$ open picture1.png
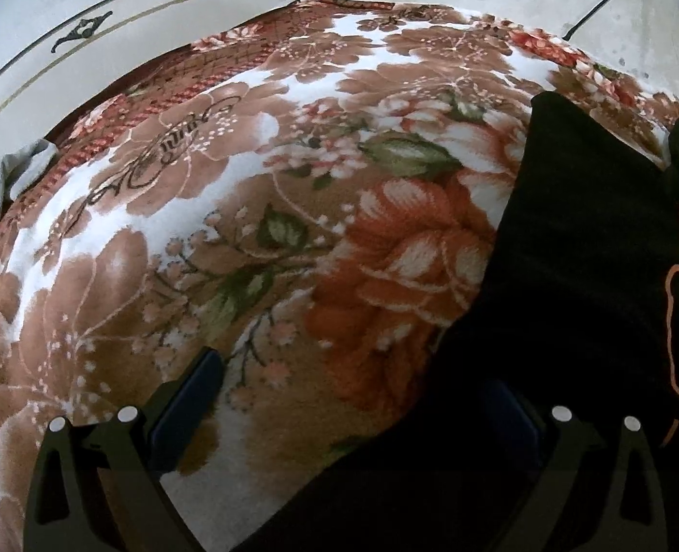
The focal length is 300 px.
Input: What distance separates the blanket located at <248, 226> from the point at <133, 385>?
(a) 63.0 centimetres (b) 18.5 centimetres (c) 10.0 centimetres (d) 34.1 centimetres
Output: c
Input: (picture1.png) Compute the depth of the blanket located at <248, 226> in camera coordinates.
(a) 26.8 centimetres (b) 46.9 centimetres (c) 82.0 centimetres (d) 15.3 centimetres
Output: d
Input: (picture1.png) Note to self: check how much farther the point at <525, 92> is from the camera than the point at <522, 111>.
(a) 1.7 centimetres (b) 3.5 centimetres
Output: b
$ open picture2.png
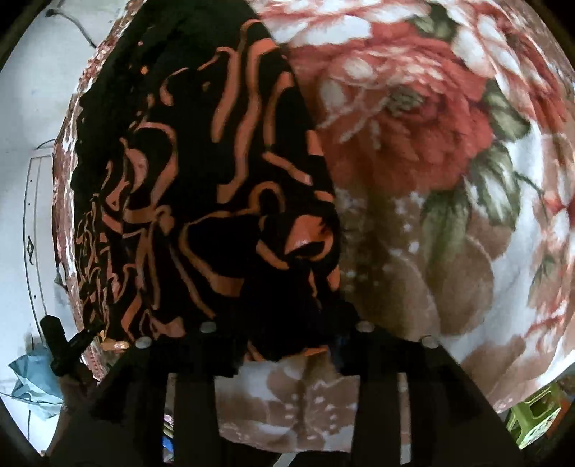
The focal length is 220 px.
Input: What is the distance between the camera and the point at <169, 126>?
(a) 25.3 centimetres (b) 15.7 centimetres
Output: b
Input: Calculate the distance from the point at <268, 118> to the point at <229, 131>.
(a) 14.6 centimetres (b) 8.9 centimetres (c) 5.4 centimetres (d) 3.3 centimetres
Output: d
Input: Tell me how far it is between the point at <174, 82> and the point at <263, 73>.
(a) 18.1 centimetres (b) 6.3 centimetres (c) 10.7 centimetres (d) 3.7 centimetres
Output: c
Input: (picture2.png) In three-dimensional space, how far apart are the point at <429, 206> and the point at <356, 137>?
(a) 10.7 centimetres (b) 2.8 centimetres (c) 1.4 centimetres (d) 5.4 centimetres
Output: d
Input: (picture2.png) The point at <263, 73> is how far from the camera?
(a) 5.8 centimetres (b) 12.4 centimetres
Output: b
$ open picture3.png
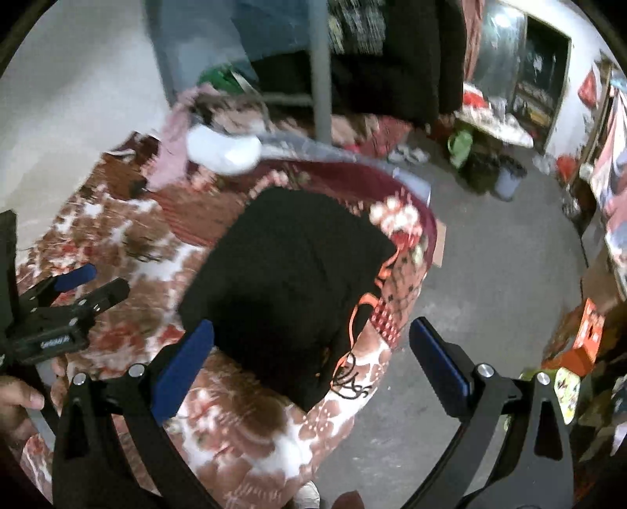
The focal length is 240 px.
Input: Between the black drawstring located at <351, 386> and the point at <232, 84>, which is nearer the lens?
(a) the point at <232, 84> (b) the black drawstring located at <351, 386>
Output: b
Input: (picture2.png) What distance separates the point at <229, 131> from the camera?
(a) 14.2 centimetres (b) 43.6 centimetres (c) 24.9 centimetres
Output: a
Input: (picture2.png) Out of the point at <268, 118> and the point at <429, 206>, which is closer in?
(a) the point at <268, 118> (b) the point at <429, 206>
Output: b
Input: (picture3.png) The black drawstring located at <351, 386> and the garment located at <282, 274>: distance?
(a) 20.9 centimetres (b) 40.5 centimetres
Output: a
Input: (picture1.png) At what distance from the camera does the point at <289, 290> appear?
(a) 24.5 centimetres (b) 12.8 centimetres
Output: b
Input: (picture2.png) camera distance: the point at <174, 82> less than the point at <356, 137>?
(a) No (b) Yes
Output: a
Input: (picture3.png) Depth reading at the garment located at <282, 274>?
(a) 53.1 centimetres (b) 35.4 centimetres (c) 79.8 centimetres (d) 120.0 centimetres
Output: b
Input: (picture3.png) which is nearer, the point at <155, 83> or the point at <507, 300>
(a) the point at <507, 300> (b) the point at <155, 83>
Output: b
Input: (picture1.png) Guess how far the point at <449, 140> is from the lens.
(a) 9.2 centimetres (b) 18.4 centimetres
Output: b
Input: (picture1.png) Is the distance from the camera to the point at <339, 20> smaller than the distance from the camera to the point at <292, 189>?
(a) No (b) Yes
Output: a
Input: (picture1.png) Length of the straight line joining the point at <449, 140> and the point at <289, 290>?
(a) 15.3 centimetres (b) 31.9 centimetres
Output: a
